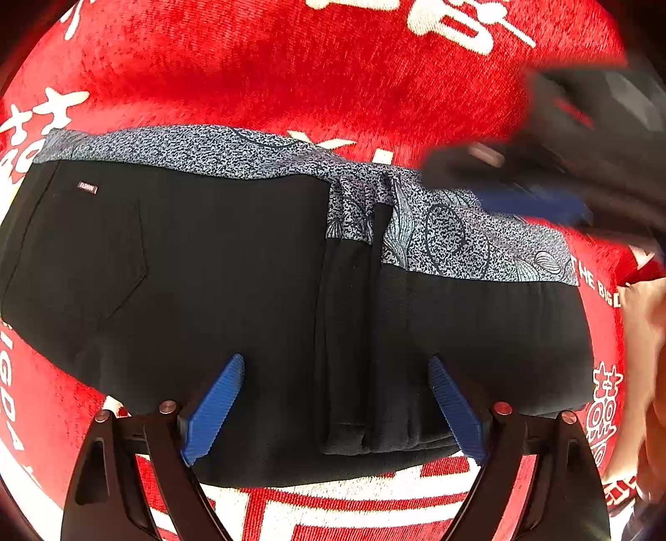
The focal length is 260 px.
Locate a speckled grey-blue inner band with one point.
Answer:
[175, 147]

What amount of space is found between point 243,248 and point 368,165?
97mm

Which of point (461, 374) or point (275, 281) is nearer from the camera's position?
point (461, 374)

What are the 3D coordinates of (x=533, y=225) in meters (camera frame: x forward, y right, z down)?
(0.174, 0.174, -0.051)

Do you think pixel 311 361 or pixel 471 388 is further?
pixel 311 361

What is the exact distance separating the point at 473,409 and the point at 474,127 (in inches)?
8.95

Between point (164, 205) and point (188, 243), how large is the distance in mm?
35

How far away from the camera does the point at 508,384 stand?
12.0 centimetres

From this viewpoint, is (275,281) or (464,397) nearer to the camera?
(464,397)

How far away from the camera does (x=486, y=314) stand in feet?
0.448

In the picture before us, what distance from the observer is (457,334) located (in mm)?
130

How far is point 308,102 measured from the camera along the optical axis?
0.188 metres

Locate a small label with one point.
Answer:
(88, 187)

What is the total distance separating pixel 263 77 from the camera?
0.162 m

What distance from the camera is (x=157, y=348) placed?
0.369 ft

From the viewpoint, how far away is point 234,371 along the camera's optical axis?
0.099 metres

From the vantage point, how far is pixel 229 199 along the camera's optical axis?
0.465ft

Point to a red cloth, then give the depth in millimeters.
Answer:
(291, 75), 161 millimeters

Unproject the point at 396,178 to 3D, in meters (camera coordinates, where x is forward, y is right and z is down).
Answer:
(0.152, 0.038, -0.066)

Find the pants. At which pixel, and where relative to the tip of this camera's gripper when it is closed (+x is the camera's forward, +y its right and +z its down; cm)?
(233, 299), offset (-0.4, -5.3, -2.6)

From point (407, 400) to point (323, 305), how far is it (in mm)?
62
